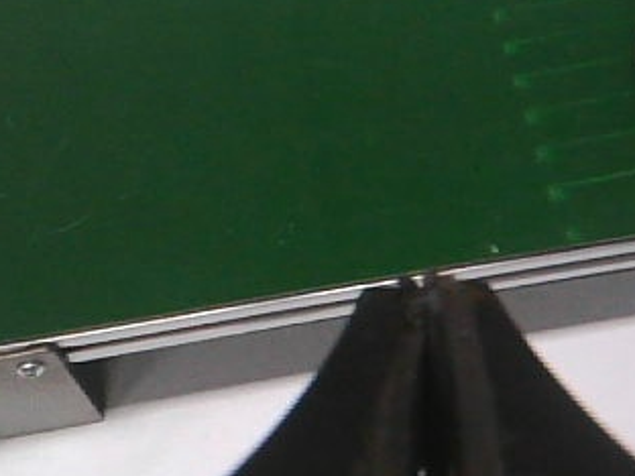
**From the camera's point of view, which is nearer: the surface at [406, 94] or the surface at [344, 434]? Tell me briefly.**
The surface at [344, 434] is closest.

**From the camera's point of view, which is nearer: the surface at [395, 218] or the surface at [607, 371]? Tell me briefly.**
The surface at [395, 218] is closest.

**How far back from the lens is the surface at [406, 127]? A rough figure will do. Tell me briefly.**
33 centimeters, roughly.

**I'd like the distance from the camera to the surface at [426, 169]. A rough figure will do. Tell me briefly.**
Roughly 32 centimeters from the viewpoint.

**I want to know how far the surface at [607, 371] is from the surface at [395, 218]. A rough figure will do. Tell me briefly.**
~11 centimeters

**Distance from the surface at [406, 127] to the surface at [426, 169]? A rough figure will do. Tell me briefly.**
About 2 centimeters.

